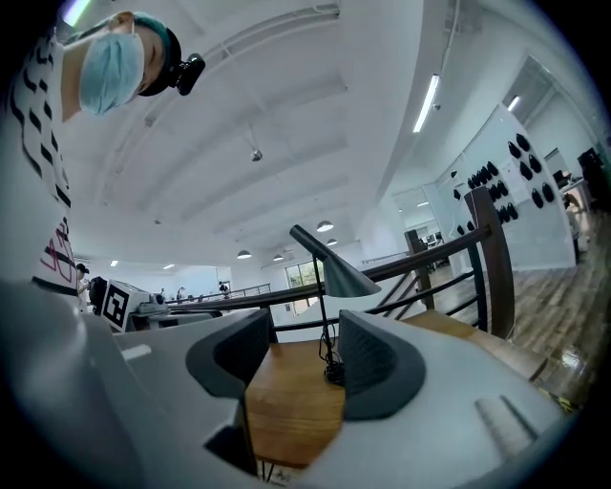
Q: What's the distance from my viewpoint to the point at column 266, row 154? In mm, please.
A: 2784
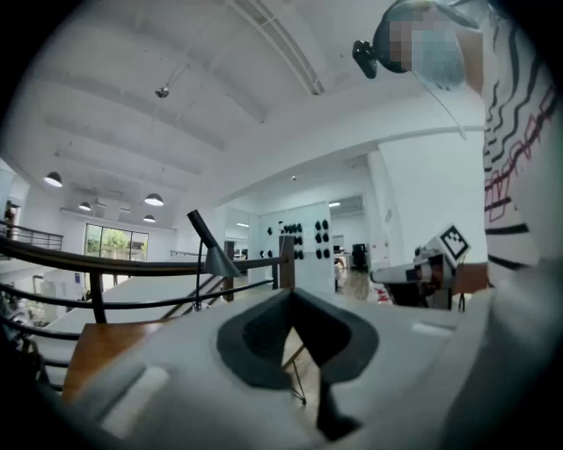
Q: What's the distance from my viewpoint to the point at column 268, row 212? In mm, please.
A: 4436
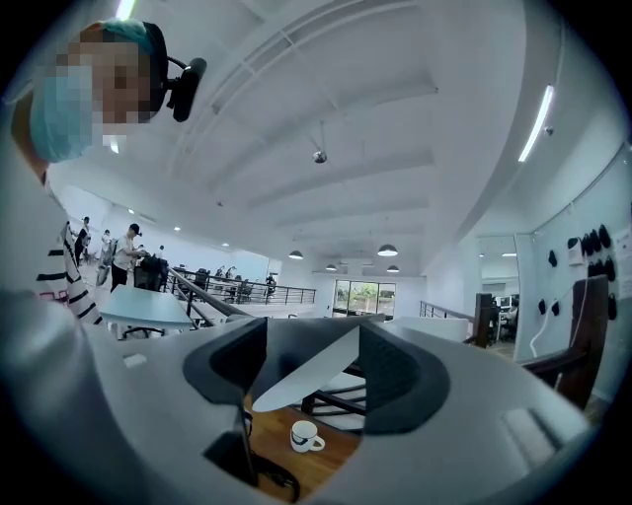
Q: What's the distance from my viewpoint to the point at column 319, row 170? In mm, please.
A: 2992
